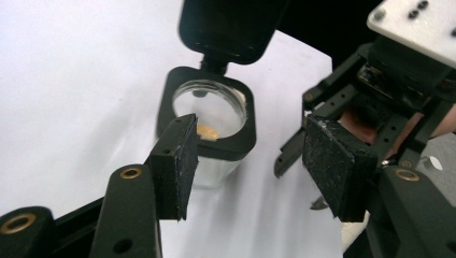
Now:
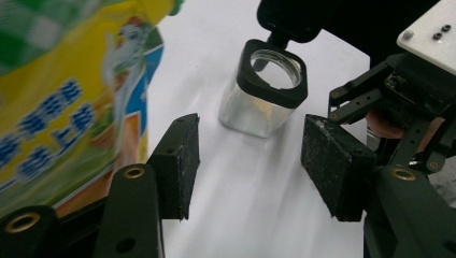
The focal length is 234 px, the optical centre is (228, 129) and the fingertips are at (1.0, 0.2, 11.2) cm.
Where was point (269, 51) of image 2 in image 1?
[203, 80]
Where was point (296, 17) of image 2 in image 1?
[232, 34]
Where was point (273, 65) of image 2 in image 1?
[213, 96]
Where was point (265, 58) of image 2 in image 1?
[200, 89]
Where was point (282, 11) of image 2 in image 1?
[212, 27]
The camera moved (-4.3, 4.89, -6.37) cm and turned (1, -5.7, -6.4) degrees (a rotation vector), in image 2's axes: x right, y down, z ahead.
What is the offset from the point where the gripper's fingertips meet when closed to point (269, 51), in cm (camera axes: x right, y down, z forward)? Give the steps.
Same point in image 1: (203, 80)
Lens distortion: small
Without the rotation = (203, 80) rotated by (-1, 5.7, 6.4) degrees = (232, 83)
Shift in x = 232 - 269 = -37 px
Pixels from centre = 232 - 228 = 4 px
Depth = (focal length × move right - pixels from centre × move ahead) / shift = (234 × (-4.3) - 4 × (-6.37)) / (-37) = (-1006.2 - (-25.48)) / (-37) = -980.72 / (-37) = 26.5 cm
Right of the camera = (x - centre x) × depth / focal length = (269 - 228) × 26.5 / 234 = 4.6 cm
Down from the camera = (y - centre y) × depth / focal length = (51 - 129) × 26.5 / 234 = -8.8 cm
From the fingertips = (right, down, depth) - fingertips = (4.6, -8.8, 26.5) - (1.0, 0.2, 11.2) = (3.6, -9.0, 15.3) cm
Is that point where the fingertips would close? no
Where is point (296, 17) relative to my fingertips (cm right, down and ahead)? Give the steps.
Same point in image 1: (232, 34)
Lens distortion: small
Without the rotation = (232, 34) rotated by (-1, 5.7, 6.4) degrees = (266, 40)
Shift in x = 266 - 296 = -30 px
Pixels from centre = 266 - 228 = 38 px
Depth = (focal length × move right - pixels from centre × move ahead) / shift = (234 × (-4.3) - 38 × (-6.37)) / (-30) = (-1006.2 - (-242.06)) / (-30) = -764.14 / (-30) = 25.5 cm
Right of the camera = (x - centre x) × depth / focal length = (296 - 228) × 25.5 / 234 = 7.4 cm
Down from the camera = (y - centre y) × depth / focal length = (17 - 129) × 25.5 / 234 = -12.2 cm
From the fingertips = (right, down, depth) - fingertips = (7.4, -12.2, 25.5) - (1.0, 0.2, 11.2) = (6.4, -12.4, 14.3) cm
Is that point where the fingertips would close? no
